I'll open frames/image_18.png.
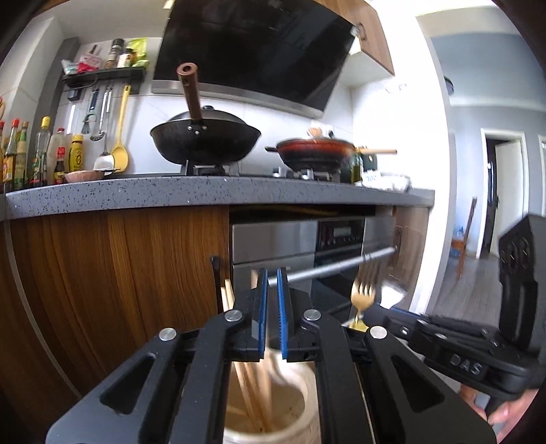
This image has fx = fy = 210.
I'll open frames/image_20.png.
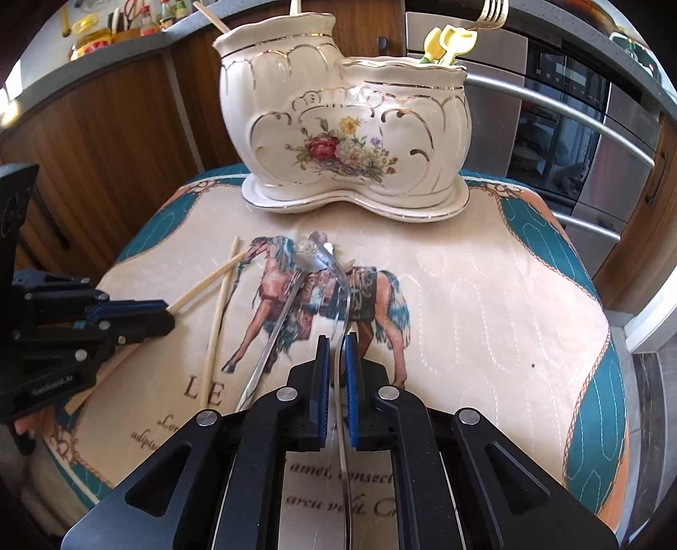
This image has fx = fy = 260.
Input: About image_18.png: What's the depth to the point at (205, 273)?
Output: Its depth is about 35.4 centimetres.
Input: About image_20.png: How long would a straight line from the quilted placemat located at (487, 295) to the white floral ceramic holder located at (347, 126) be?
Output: That's roughly 12.7 centimetres.
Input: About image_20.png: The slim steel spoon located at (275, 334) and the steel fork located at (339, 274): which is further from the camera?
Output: The steel fork is further away.
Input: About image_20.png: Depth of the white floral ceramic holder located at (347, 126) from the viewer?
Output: The depth is 13.0 centimetres.
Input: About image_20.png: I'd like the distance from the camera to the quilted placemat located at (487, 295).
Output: The camera is 13.6 centimetres from the quilted placemat located at (487, 295).
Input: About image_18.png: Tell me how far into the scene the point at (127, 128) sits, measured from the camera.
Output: It's 64.3 centimetres away.
